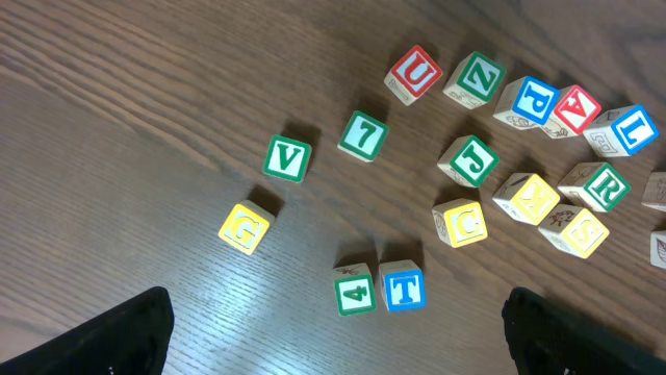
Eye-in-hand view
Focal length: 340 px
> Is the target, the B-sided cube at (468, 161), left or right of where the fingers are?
right
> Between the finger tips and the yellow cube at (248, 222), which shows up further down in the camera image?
the finger tips
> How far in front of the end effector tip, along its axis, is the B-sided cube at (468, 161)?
around 17.2 cm
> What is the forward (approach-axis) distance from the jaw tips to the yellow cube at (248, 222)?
around 14.9 cm
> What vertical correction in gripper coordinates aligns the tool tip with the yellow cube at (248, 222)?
down: 6.5 cm
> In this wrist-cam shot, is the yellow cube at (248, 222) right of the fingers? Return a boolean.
false
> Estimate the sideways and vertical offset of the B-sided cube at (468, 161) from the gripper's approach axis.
right: 10.3 cm; down: 2.4 cm
